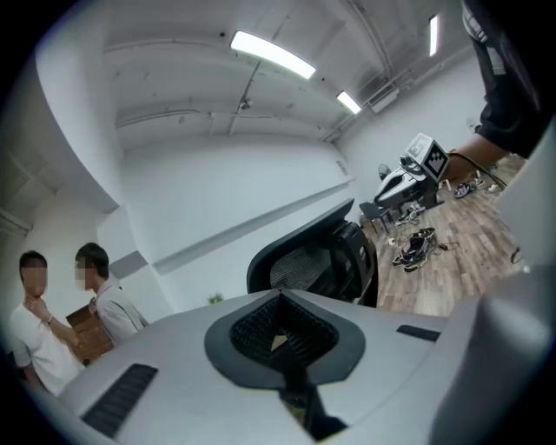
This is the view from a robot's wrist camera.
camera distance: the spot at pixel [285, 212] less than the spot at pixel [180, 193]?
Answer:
nope
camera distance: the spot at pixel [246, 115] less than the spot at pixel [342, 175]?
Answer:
yep
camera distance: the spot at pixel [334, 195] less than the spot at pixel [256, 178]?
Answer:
nope
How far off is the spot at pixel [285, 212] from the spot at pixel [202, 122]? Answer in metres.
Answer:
2.48 m
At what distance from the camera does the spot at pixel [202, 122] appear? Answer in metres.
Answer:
1.93 m
